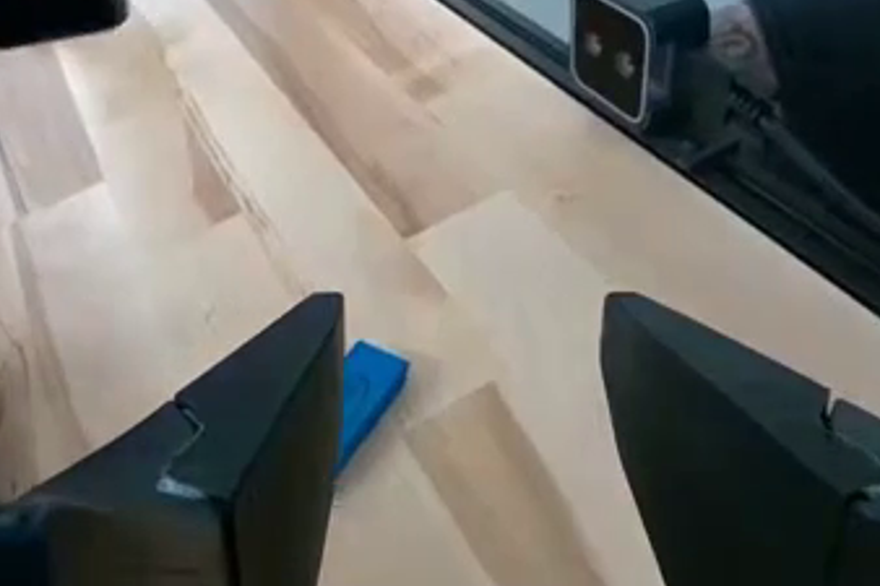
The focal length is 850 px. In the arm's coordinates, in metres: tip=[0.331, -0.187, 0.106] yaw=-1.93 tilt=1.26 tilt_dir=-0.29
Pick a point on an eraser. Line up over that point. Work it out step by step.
Eraser: at (368, 397)
Going straight down, the gripper lands: below the picture
Error right in the picture ≈ -0.047 m
Error up in the picture ≈ 0.084 m
Picture right, in the arm's axes = (cos(yaw), sin(yaw)) = (cos(-1.93), sin(-1.93)) = (-0.352, -0.936)
Picture up, in the arm's axes = (-sin(yaw), cos(yaw)) = (0.936, -0.352)
Move = error right * picture right + error up * picture up = -0.047 * (-0.352, -0.936) + 0.084 * (0.936, -0.352) = (0.095, 0.014) m
Target = tip + move = (0.331, -0.187) + (0.095, 0.014) = (0.426, -0.173) m
Distance to move = sqrt(0.095^2 + 0.014^2) = 0.096 m
Already lined up (within 0.02 m)? 0.096 >= 0.02, so no
